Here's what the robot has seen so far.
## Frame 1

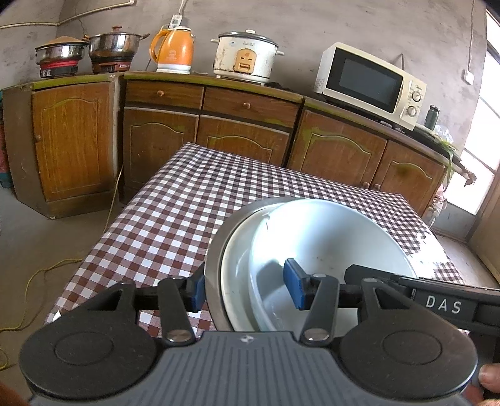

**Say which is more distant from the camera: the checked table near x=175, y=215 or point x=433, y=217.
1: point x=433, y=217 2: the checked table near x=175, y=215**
1

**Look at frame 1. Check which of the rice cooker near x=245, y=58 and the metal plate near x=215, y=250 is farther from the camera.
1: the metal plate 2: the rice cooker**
2

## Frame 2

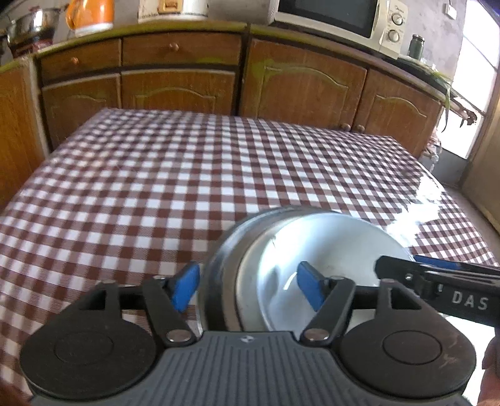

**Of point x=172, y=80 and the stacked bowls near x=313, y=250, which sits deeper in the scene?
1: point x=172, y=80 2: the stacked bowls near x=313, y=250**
1

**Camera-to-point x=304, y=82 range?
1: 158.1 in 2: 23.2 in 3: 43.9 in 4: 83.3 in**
2

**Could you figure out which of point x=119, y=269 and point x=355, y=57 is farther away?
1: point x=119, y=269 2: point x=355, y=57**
2

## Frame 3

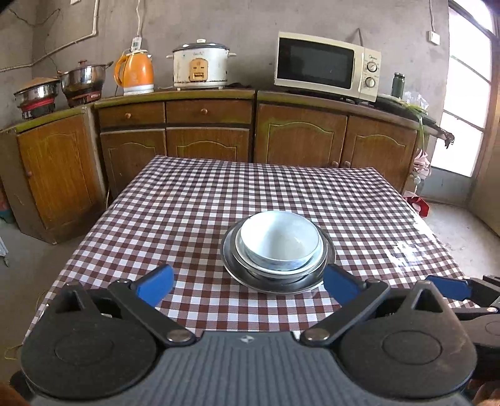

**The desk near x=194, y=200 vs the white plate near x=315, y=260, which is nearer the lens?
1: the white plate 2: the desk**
1

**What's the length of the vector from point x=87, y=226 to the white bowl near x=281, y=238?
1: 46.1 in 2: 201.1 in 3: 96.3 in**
1

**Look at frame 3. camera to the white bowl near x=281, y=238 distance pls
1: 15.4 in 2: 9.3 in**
1

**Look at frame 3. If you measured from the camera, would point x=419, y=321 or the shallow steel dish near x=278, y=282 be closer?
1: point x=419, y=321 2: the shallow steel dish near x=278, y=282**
1

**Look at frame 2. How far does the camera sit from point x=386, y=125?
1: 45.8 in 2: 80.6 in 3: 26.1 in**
3

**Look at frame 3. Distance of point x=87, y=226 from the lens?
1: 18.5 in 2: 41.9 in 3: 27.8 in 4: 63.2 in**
2

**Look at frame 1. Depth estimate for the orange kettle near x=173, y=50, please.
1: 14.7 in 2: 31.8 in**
2

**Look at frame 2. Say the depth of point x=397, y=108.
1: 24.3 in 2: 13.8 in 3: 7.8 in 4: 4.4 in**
1

